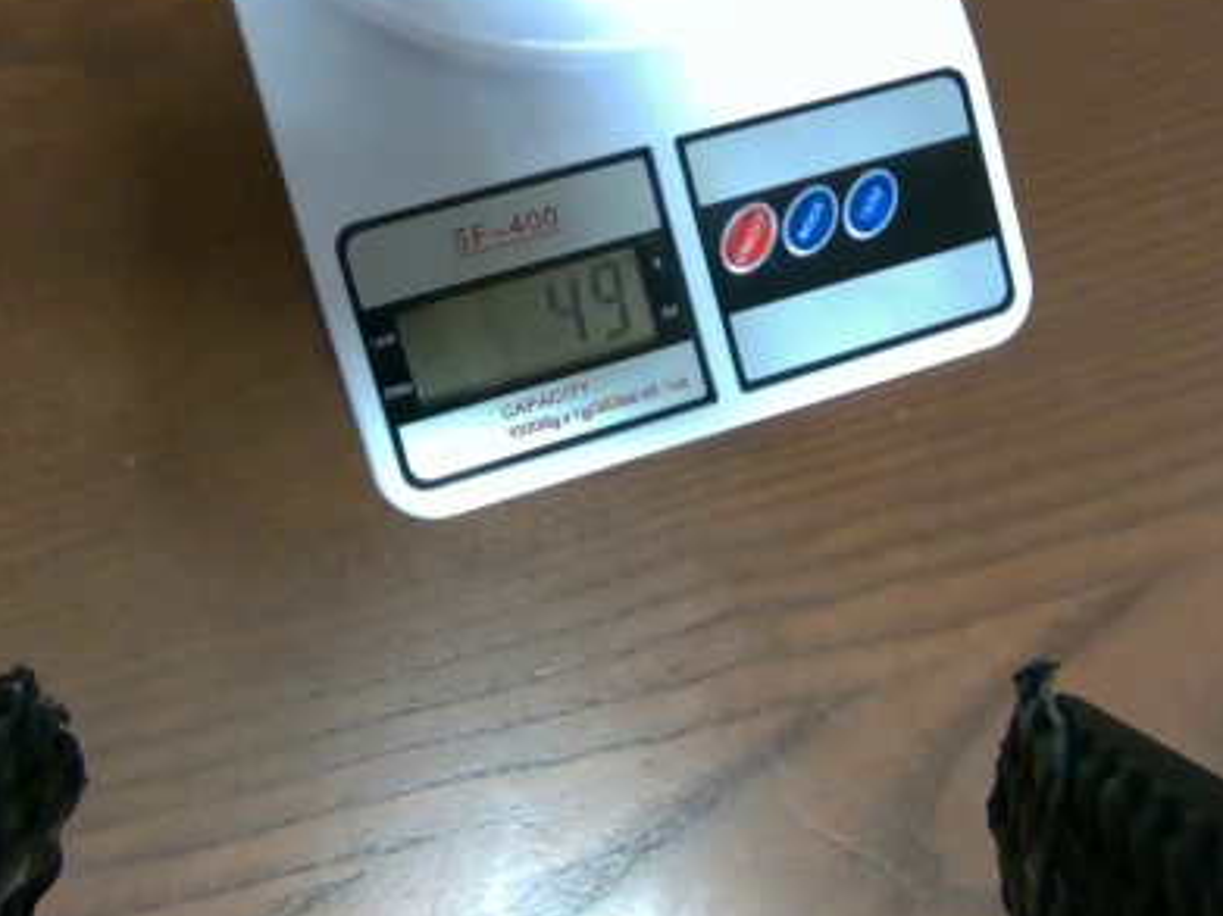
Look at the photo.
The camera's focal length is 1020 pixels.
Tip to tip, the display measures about 2.0 inches.
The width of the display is 0.8 inches.
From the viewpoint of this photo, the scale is 8.3 inches away.
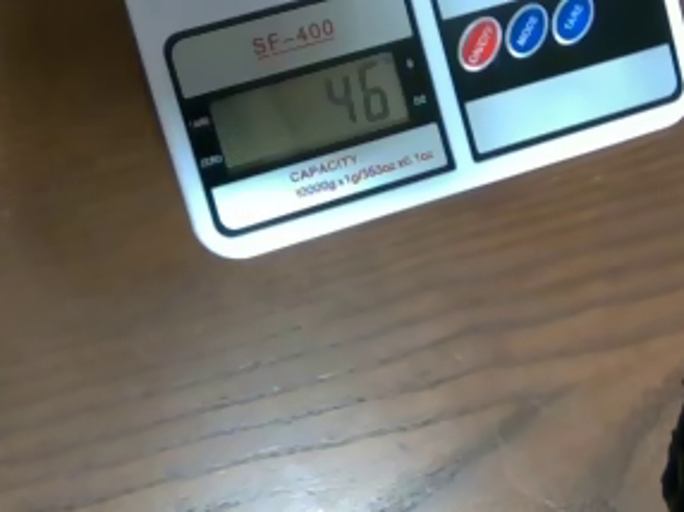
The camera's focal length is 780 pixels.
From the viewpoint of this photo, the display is 8.2 inches away.
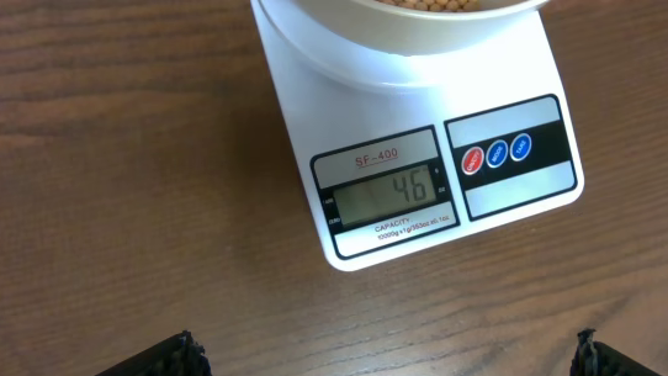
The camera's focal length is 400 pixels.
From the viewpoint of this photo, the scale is 8.3 inches away.
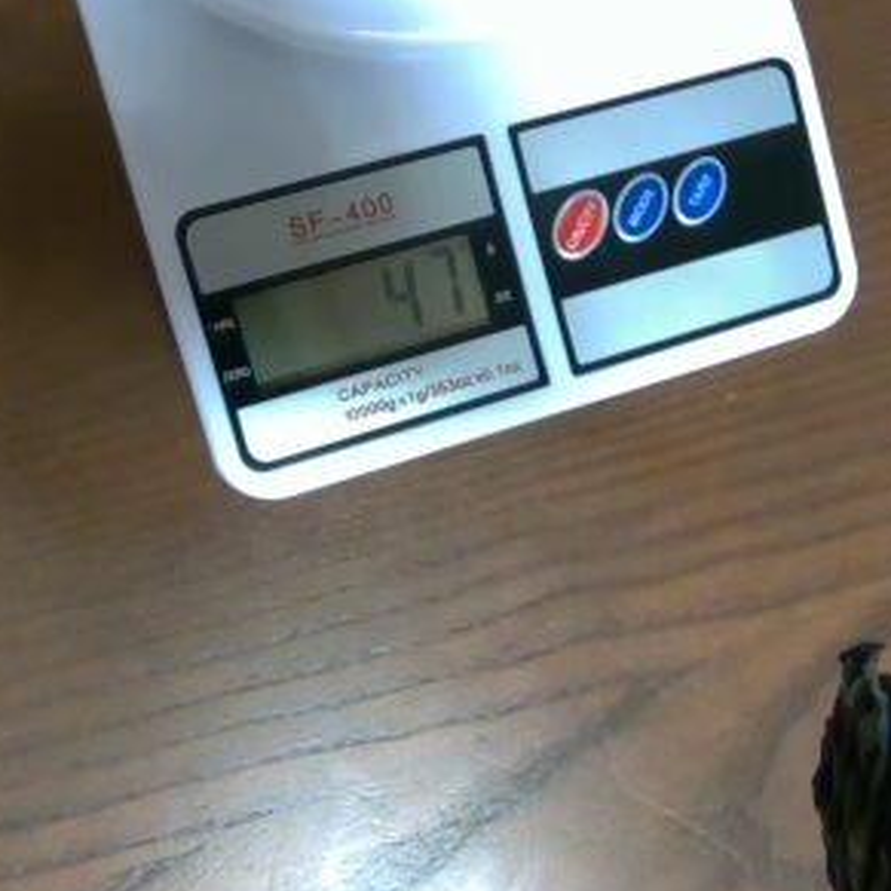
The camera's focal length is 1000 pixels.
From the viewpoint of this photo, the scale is 8.3 inches away.
